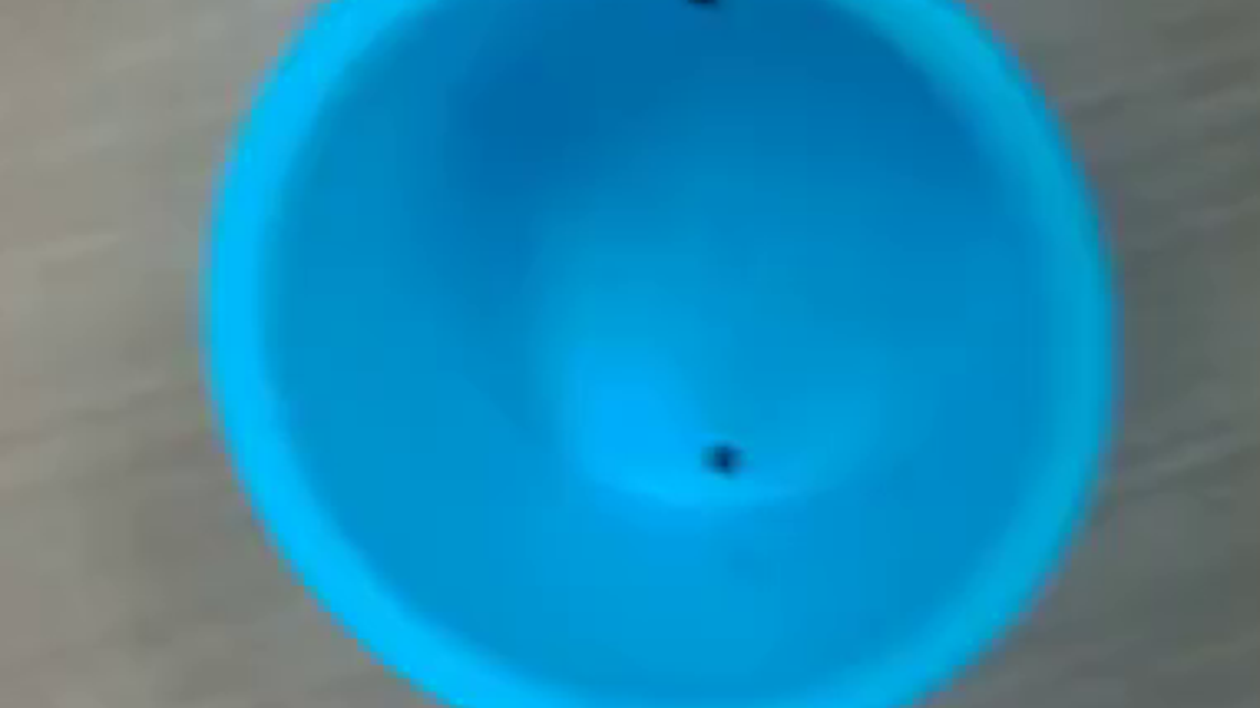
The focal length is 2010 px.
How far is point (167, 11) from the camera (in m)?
0.29
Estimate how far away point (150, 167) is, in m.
0.30
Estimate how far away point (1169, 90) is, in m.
0.28
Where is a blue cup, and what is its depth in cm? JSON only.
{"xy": [659, 329], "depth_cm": 29.1}
